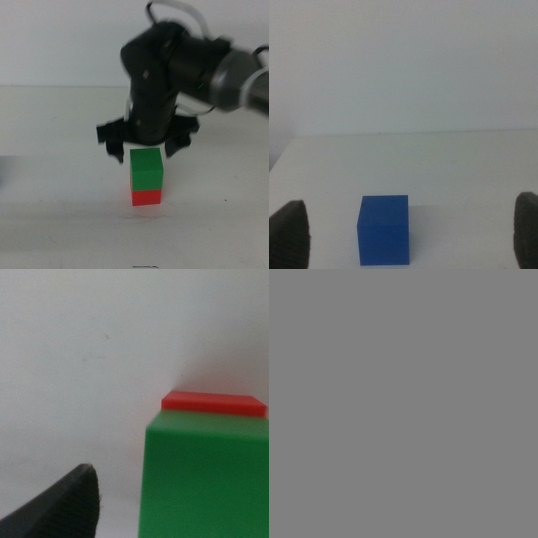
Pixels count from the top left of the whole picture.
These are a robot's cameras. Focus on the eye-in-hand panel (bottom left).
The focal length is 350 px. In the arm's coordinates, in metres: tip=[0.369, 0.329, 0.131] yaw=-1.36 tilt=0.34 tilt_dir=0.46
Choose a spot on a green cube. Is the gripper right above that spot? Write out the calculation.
Green cube: pixel (213, 479)
Spot straight below the gripper: (208, 470)
Gap right in the image ≈ 0.002 m
Gap up in the image ≈ -0.004 m
Image right, in the arm's axes = (cos(yaw), sin(yaw)) = (cos(-1.36), sin(-1.36)) = (0.209, -0.978)
Image up, in the arm's axes = (-sin(yaw), cos(yaw)) = (0.978, 0.209)
Move = gap right × image right + gap up × image up = 0.002 × (0.209, -0.978) + (-0.004) × (0.978, 0.209) = (-0.003, -0.003) m
Target = tip + move = (0.369, 0.329) + (-0.003, -0.003) = (0.366, 0.326) m
Distance to move = √((-0.003)² + (-0.003)²) = 0.004 m
Lined up (within 0.02 m)? 0.004 < 0.02, so yes
